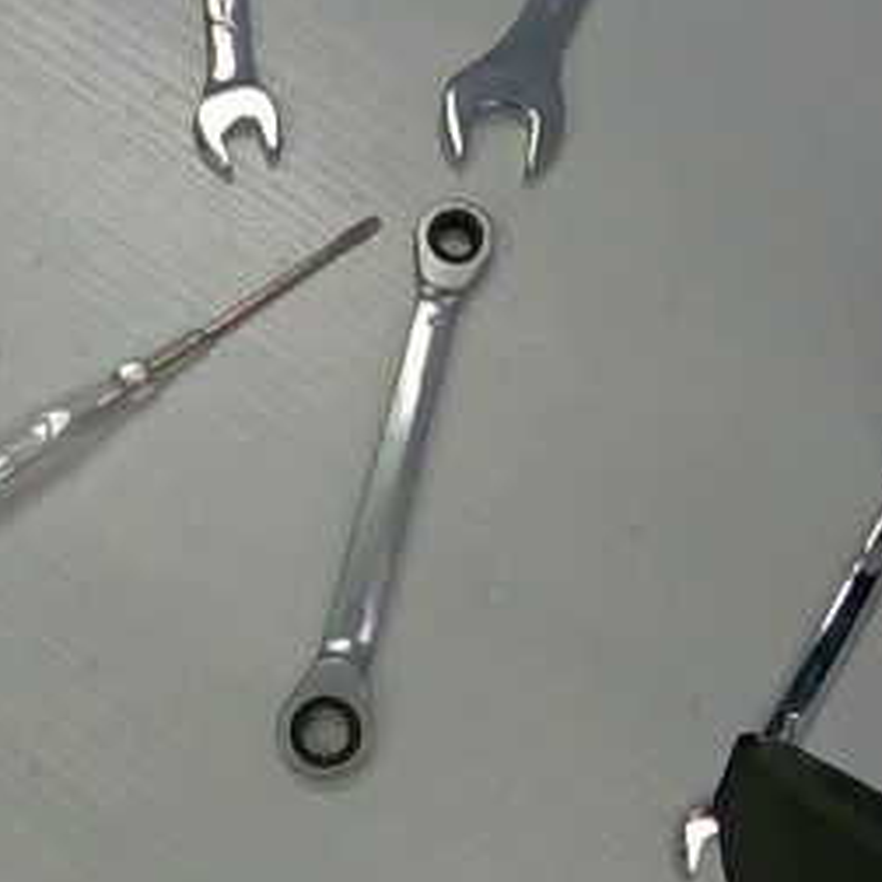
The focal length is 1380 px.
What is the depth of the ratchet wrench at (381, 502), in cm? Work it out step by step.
True size ≈ 13.6 cm
Endpoints: (315, 774), (455, 203)
Apparent size = √((455 − 315)² + (774 − 203)²) = 588 px
Depth = focal length × true size ÷ apparent size = 1380 × 13.6 ÷ 588 = 31.9 cm
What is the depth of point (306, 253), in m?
0.33
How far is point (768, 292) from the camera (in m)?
0.33
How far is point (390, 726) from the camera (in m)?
0.32
